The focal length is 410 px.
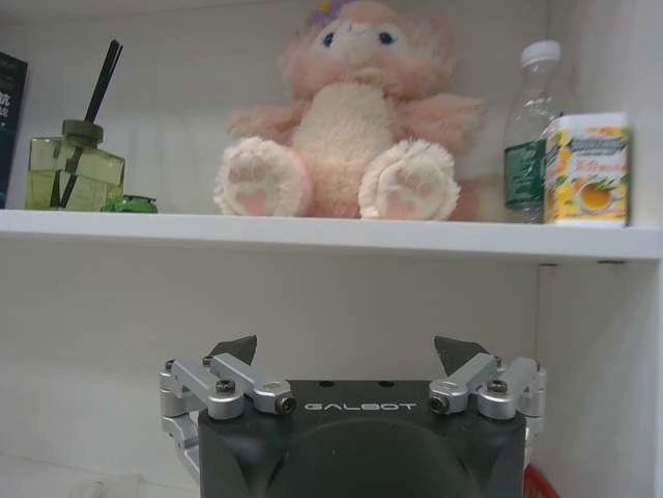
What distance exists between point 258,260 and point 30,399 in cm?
42.5

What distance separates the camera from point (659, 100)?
0.793 ft

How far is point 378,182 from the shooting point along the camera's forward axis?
0.973 ft

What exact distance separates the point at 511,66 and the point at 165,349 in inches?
22.67

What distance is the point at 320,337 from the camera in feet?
1.697

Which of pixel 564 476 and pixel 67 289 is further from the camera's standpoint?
pixel 67 289

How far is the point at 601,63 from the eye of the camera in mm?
321

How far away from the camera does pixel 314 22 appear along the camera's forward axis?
17.56 inches

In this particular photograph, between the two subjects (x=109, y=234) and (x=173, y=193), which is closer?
(x=109, y=234)

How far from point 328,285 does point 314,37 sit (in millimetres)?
286

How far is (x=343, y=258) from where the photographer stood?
0.514 m

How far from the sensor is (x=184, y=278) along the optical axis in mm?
561

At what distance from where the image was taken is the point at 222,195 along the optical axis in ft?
1.050

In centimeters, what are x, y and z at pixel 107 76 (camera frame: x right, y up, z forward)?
(-27.9, 22.4, 51.0)

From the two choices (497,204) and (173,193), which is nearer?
(497,204)

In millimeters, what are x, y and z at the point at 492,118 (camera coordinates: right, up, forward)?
(196, 157, 474)

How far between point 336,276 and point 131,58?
1.462 ft

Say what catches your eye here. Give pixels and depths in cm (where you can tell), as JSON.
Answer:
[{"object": "tiny green toy car", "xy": [130, 203]}, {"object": "pink plush toy", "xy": [347, 145], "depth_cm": 36.7}]
